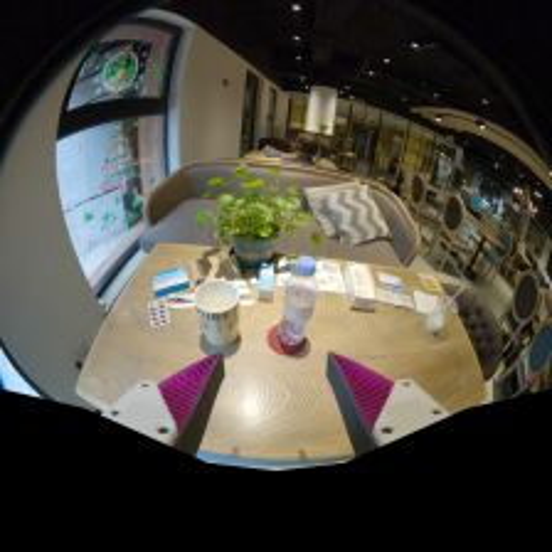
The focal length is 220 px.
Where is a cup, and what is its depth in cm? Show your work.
Pixel: (218, 314)
Edges: (198, 314), (238, 311)
Span in pixels = √((238 − 198)² + (314 − 311)²) = 40 px
Physical span ≈ 7.3 cm
Distance from the camera = focal length × physical span ÷ span in pixels = 220 × 7.3 ÷ 40 = 40.1 cm
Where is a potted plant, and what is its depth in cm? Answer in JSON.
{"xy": [252, 218], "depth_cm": 56.2}
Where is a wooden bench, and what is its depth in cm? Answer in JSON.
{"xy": [149, 346], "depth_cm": 41.5}
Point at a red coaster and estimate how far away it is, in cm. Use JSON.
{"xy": [289, 343], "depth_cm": 46.4}
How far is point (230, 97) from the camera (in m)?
2.07
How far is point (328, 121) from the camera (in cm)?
395.4
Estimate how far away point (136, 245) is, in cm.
130.5
